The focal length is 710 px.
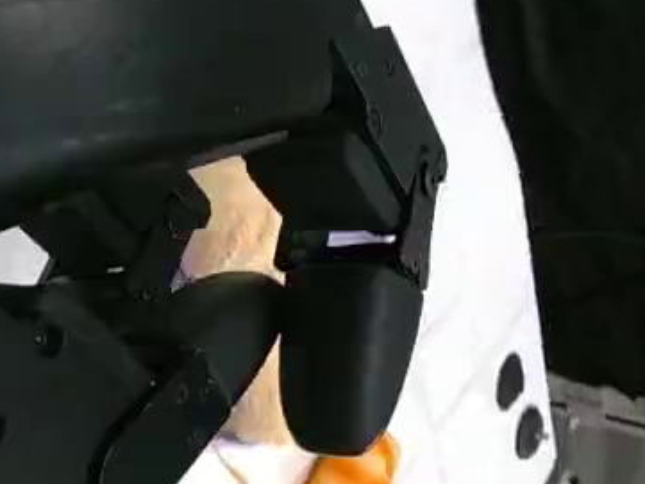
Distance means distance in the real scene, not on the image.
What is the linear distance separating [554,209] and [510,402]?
38.1cm

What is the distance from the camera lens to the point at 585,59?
880mm

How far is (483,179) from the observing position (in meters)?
0.59

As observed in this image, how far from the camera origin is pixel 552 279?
0.99 m

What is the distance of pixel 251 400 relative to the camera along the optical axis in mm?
330

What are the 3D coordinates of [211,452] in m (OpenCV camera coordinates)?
(-0.059, 0.113, 0.372)

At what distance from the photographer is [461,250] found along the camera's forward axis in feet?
1.87

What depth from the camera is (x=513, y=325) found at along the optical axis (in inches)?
25.76

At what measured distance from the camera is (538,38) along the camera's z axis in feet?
2.98

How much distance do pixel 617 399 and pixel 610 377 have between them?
0.04 meters

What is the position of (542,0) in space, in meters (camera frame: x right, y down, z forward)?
(0.276, -0.304, 0.895)

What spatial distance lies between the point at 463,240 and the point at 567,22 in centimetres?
45.4

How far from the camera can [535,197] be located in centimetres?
96.7

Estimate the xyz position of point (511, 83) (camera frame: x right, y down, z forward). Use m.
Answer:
(0.251, -0.211, 0.943)

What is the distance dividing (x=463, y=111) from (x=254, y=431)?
1.080ft

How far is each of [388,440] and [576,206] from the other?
1.935 ft

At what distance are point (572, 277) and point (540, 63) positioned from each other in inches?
11.52

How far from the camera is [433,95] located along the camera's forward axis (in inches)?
20.53
